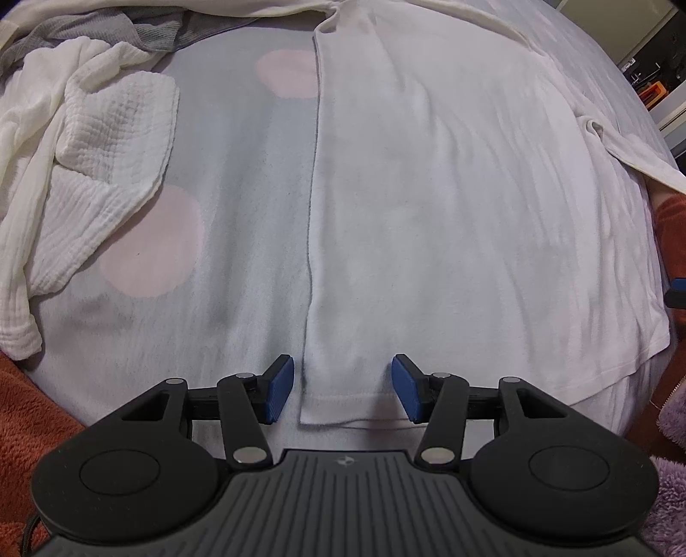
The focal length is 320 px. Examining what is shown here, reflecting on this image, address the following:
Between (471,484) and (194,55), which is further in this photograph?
(194,55)

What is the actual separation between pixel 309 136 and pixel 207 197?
0.08m

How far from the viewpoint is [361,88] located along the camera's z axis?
0.22m

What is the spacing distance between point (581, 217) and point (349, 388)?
0.29 meters

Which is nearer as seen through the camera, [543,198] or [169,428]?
[169,428]

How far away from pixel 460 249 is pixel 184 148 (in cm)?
20.4

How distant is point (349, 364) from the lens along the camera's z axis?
0.17 m

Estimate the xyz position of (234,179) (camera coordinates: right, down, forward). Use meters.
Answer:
(-0.069, -0.067, 0.186)

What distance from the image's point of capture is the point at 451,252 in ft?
0.69

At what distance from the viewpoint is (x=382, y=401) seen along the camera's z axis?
0.17 m

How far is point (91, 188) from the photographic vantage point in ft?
0.47

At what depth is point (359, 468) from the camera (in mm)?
57

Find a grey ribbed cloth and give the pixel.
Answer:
(128, 30)

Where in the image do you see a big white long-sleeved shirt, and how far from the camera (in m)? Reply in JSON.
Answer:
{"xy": [450, 205], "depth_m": 0.219}

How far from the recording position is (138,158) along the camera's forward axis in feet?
0.55

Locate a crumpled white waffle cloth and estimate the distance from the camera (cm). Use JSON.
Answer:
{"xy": [99, 163], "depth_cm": 15.2}

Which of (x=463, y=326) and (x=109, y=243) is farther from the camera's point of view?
(x=463, y=326)

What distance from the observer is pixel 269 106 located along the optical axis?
0.683 feet

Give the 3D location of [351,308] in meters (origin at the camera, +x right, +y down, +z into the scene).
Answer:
(0.005, 0.013, 0.181)

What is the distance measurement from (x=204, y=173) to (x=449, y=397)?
0.19 metres
